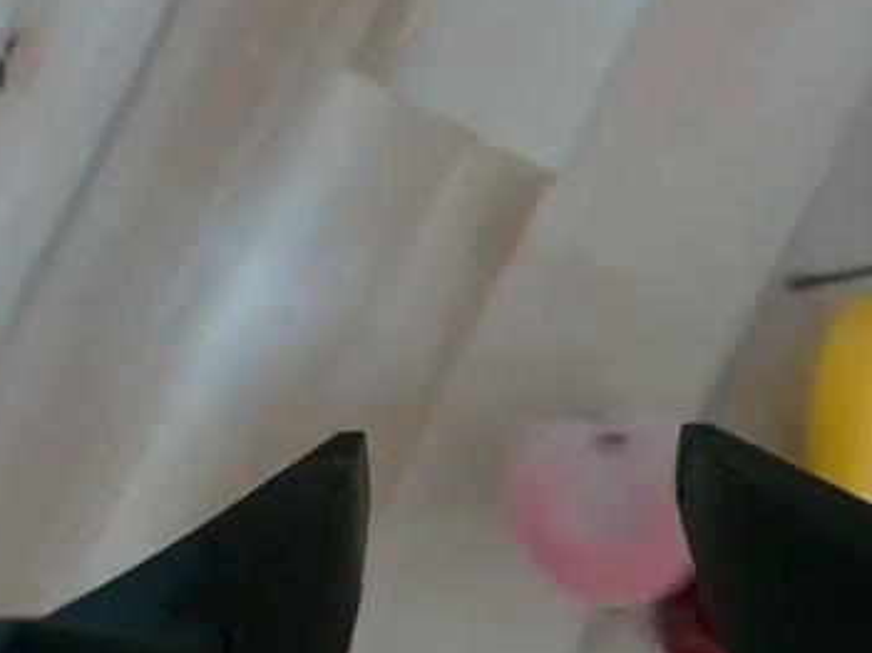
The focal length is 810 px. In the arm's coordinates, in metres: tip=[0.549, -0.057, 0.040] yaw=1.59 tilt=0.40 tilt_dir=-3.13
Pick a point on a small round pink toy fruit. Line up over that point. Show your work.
Small round pink toy fruit: at (599, 510)
Going straight down, the gripper lands at: (500, 438)
Error right in the picture ~ 0.014 m
Error up in the picture ~ -0.008 m
Picture right, in the arm's axes = (cos(yaw), sin(yaw)) = (cos(1.59), sin(1.59)) = (-0.019, 1.000)
Picture up, in the arm's axes = (-sin(yaw), cos(yaw)) = (-1.000, -0.019)
Move = error right * picture right + error up * picture up = 0.014 * (-0.019, 1.000) + (-0.008) * (-1.000, -0.019) = (0.008, 0.014) m
Target = tip + move = (0.549, -0.057) + (0.008, 0.014) = (0.557, -0.043) m
Distance to move = sqrt(0.008**2 + 0.014**2) = 0.016 m
Lined up already (within 0.02 m)? 0.016 < 0.02, so yes
